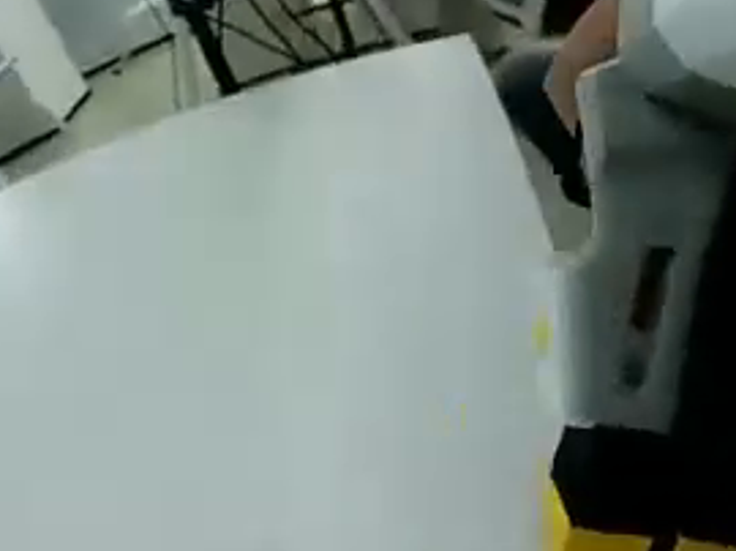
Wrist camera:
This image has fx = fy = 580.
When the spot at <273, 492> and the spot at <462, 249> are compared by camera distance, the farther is the spot at <462, 249>.
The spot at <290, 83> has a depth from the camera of 23 inches.
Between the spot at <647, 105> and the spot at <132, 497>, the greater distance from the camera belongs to the spot at <132, 497>.
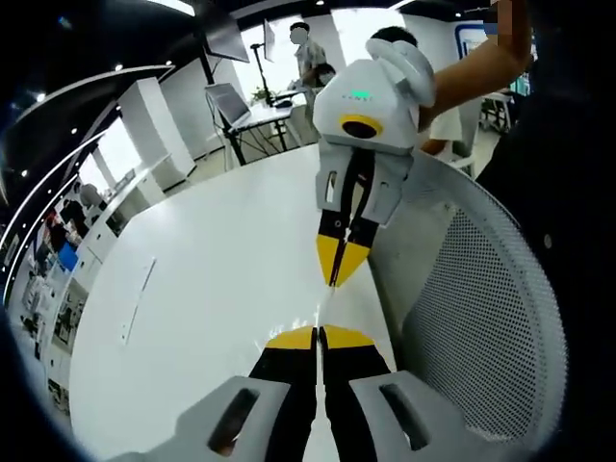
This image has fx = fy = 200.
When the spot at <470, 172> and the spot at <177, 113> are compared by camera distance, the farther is the spot at <177, 113>.
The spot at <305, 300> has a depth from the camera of 12 inches.
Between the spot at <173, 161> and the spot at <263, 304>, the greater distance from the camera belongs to the spot at <173, 161>.
